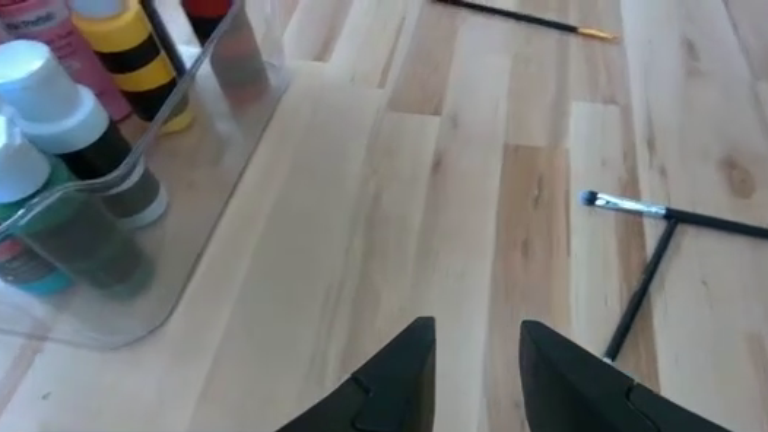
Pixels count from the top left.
If this image were projected onto a thin translucent screen, which side of the thin paintbrush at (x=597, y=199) would the small yellow bottle at (x=136, y=73) seem to be on, right or left, to someone standing behind the screen?
right
Turning the image 90 degrees clockwise, in which half would the thin paintbrush land, top or bottom?
bottom
When handing tools across in bottom-to-top image order, which of the small yellow bottle at (x=136, y=73) or the thin paintbrush passes over last?
the small yellow bottle
If this photo were placed immediately to the left of another photo, would the white cap at (x=9, y=168) be closer to the join than to this photo's outer edge?
no
If I nudge the white cap at (x=9, y=168) horizontally to increase its separation from the gripper, does it move left or right?
left
